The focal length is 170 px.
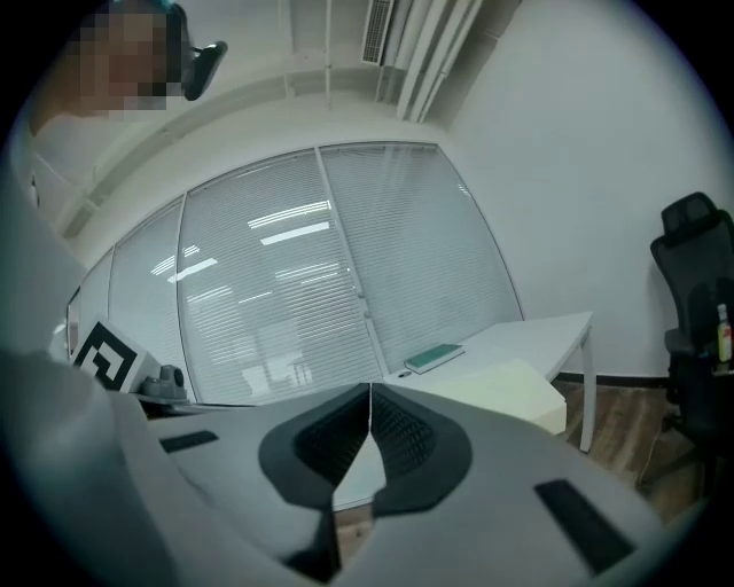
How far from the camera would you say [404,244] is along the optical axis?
100.3 cm

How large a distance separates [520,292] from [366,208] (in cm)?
124.6

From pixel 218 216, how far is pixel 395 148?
144.4 cm

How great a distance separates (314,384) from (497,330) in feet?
3.388

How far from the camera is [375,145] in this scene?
1.165 meters

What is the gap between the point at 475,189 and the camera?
45.17 inches

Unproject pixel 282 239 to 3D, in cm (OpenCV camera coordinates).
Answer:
(-49.2, -31.9, 91.0)

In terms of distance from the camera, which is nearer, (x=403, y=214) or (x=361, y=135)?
(x=403, y=214)

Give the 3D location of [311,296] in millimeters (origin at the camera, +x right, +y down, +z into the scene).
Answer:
(-297, 10, 874)

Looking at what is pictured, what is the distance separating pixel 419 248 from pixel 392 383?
0.766 m

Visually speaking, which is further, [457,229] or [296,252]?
[457,229]

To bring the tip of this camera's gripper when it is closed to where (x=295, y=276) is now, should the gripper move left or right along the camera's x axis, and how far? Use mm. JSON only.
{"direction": "left", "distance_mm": 384}

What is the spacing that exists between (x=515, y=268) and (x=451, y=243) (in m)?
0.549

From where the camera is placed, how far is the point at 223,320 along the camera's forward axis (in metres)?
0.778

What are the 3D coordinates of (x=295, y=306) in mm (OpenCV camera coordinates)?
(-377, 63, 852)

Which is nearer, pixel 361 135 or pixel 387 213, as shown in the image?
pixel 387 213

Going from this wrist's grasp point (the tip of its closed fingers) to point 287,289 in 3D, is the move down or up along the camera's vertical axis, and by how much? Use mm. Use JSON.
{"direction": "up", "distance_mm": 80}

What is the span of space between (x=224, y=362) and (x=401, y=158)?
1845 millimetres

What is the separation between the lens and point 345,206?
39.65 inches

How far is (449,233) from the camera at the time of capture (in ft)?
3.505

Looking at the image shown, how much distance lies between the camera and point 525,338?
571mm

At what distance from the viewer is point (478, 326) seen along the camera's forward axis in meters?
0.966

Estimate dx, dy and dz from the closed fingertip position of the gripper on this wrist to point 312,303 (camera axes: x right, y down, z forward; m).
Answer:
(-0.282, -0.008, 0.761)

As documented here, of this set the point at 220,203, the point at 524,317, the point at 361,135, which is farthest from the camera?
the point at 361,135

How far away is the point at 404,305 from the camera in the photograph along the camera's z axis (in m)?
0.930

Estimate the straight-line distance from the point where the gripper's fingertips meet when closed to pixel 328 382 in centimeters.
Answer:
82.3

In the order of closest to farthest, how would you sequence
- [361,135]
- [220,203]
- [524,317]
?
[220,203] < [524,317] < [361,135]
